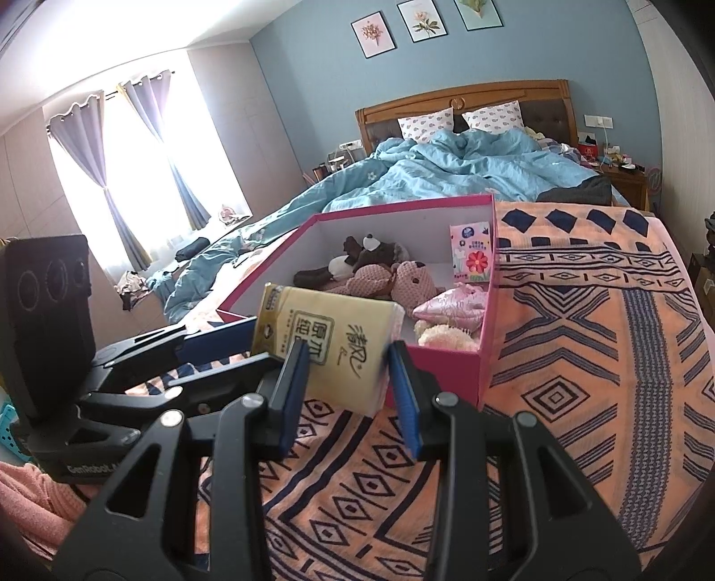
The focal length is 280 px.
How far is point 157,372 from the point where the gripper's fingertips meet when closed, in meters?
0.120

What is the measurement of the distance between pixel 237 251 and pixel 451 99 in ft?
6.008

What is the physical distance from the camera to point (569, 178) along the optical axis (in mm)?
732

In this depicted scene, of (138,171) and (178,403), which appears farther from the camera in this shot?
(138,171)

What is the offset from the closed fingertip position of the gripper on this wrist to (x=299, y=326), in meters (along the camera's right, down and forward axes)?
(-0.025, -0.014, 0.004)

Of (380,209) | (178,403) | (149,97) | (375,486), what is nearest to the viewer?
(178,403)

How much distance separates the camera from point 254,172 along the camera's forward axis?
250.9 cm

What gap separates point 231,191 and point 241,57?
1.571m

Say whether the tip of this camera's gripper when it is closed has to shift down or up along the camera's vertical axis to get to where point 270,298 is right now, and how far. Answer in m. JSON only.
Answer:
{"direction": "up", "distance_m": 0.026}

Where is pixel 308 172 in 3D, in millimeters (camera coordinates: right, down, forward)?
(-433, -1219, 2934)

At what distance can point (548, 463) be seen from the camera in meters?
0.046

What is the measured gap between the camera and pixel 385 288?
0.321 meters

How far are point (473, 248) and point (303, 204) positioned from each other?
1.096m

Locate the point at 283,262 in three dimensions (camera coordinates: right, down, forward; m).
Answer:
(-0.096, -0.027, 0.407)

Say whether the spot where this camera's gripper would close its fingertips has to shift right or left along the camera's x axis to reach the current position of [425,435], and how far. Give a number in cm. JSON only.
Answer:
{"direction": "right", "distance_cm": 2.2}

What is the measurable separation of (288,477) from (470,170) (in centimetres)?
123.4

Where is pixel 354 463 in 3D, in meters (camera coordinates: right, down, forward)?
(0.007, 0.169, 0.212)

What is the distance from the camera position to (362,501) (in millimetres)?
177

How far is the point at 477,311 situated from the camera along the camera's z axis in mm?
237

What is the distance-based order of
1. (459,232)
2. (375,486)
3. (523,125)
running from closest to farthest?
(375,486) → (459,232) → (523,125)

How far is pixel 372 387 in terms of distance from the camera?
11.4 cm

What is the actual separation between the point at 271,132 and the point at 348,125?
34.24 inches

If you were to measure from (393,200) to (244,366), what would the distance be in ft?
3.273

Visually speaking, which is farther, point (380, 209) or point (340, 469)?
point (380, 209)

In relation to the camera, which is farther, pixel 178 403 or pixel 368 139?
pixel 368 139

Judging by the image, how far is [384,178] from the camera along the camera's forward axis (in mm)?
1327

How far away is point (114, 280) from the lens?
5.720 ft
